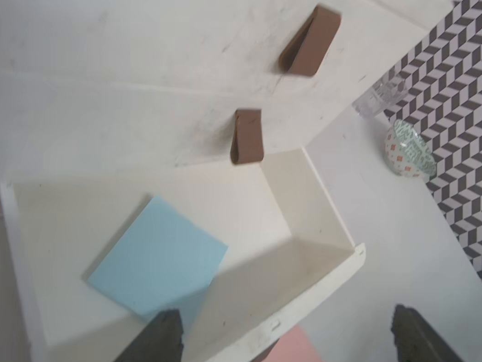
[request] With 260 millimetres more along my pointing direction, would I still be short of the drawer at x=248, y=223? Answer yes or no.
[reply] No.
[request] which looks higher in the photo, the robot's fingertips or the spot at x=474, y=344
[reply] The robot's fingertips.
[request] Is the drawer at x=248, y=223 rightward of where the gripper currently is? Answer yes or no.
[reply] No.
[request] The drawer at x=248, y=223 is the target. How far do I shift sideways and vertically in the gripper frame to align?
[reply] Left: 27 millimetres; down: 132 millimetres.
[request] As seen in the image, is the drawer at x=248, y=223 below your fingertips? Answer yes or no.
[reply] No.
